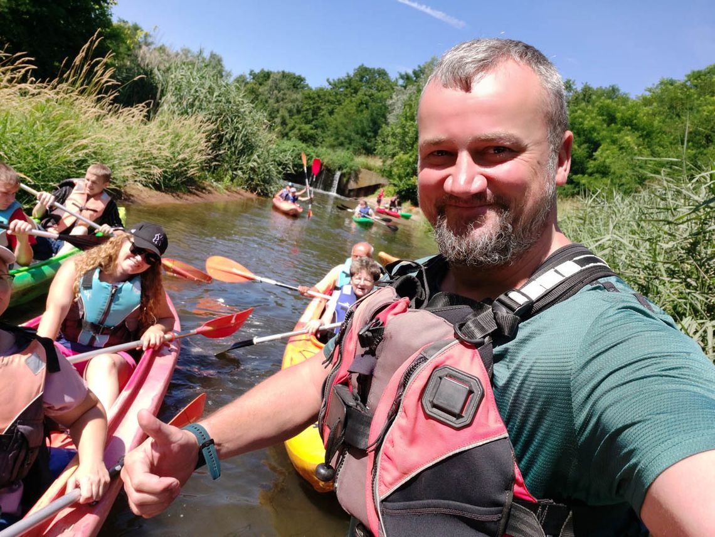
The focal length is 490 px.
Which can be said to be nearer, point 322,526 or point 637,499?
point 637,499

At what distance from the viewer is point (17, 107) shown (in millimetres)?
7367

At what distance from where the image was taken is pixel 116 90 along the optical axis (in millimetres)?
13344

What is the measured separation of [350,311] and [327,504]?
245 cm

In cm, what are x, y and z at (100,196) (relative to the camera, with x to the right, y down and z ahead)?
(-320, -90, 609)

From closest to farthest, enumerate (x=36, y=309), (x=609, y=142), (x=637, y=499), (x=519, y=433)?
(x=637, y=499) < (x=519, y=433) < (x=36, y=309) < (x=609, y=142)

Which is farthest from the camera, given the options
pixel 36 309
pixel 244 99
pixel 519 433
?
pixel 244 99

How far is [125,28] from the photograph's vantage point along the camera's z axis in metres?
26.1

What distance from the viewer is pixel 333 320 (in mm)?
5348

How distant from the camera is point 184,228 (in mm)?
10484

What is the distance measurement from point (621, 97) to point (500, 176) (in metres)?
37.7

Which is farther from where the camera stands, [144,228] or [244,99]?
[244,99]

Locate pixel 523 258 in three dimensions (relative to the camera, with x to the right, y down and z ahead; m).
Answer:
(0.38, -0.02, 1.11)

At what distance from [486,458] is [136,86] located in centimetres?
1771

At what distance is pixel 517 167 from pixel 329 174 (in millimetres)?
34249

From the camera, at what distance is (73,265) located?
3.31 m

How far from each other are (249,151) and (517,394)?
1844 cm

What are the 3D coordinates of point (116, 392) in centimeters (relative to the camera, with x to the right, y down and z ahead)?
(-154, 79, 313)

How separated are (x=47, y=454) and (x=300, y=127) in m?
50.2

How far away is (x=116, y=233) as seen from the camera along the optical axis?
3.57 meters

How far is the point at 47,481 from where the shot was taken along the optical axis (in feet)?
6.98

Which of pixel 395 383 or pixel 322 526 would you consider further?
pixel 322 526

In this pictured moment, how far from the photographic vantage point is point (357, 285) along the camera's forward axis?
5.03 m
